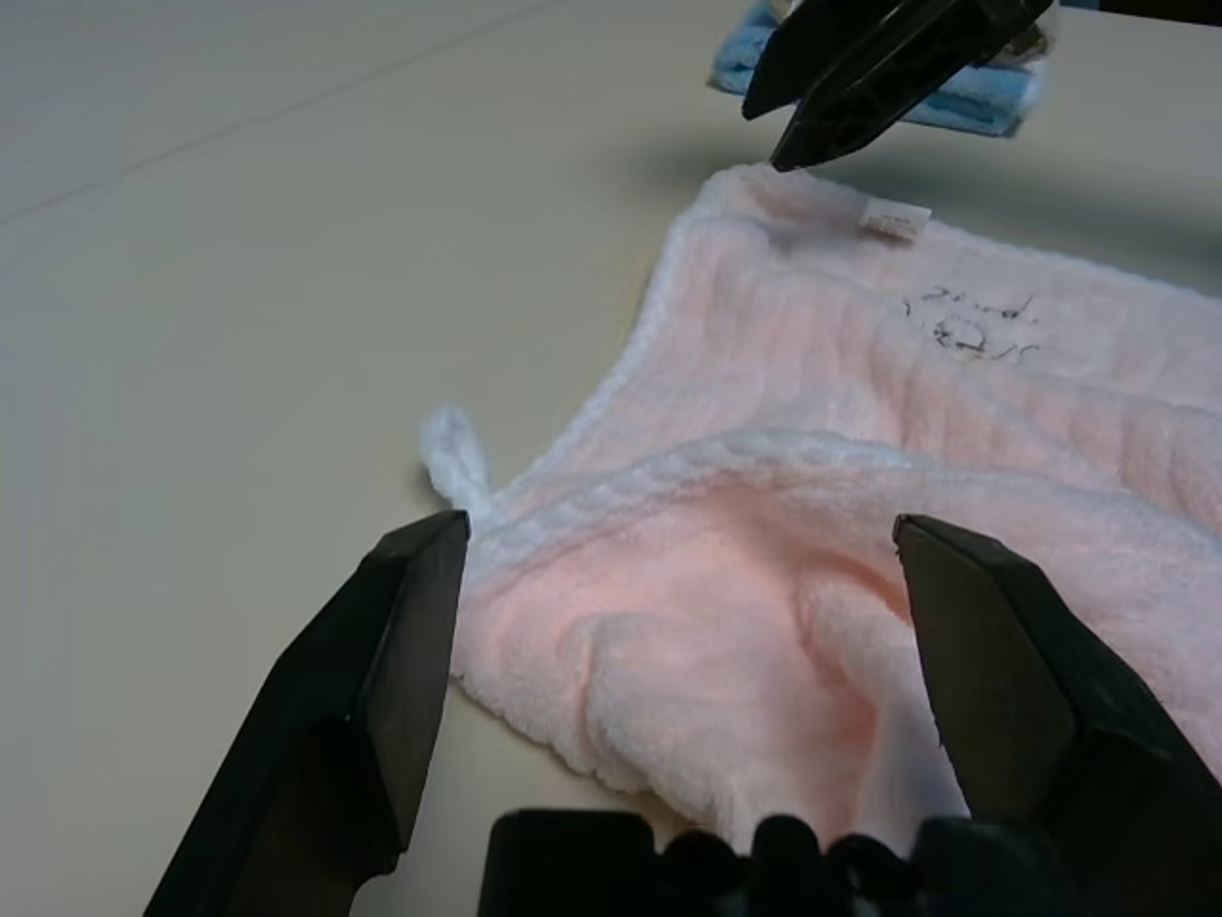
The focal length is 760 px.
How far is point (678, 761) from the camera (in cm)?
15.1
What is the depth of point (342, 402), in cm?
24.8
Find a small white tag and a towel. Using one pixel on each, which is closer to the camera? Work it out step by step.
Small white tag: at (888, 218), depth ≈ 30.8 cm
Towel: at (684, 602), depth ≈ 18.2 cm
Comparison: 18.2 < 30.8
Answer: towel
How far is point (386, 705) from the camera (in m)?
0.09
